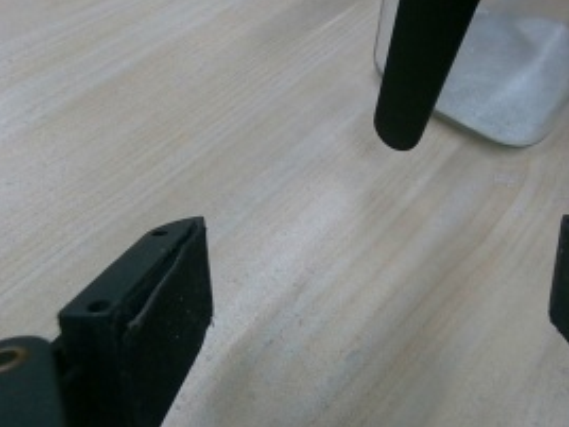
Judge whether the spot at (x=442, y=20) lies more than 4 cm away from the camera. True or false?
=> True.
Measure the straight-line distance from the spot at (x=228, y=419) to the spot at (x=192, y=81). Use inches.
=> About 4.6 in.
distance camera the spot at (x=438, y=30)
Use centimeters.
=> Maybe 10.5 cm.
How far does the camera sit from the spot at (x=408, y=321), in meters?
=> It's about 0.127 m away.
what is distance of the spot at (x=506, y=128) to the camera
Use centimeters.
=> About 14.9 cm.
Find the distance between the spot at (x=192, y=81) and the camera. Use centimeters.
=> I'd estimate 17.5 cm.
